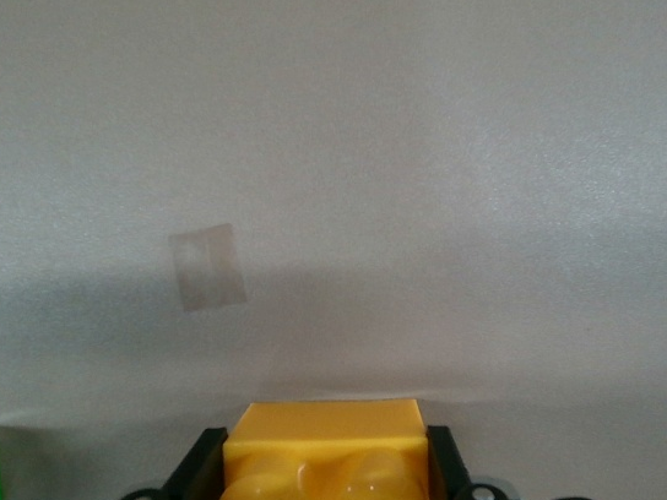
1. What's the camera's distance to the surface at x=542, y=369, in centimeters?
17.1 centimeters
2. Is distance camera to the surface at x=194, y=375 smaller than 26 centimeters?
yes
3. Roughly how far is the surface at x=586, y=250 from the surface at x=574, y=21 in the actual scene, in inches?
3.3 inches
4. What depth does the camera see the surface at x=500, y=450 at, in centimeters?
17.1 centimeters
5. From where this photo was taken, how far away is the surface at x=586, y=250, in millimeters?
170 millimeters
